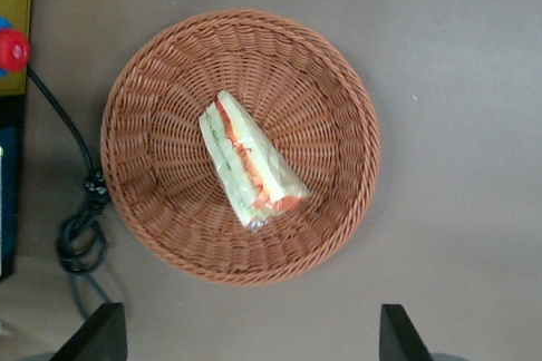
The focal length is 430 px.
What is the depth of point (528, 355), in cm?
55.4
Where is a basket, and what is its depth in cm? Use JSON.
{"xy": [291, 79], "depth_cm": 46.9}
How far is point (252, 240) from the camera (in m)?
0.515
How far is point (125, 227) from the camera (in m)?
0.531
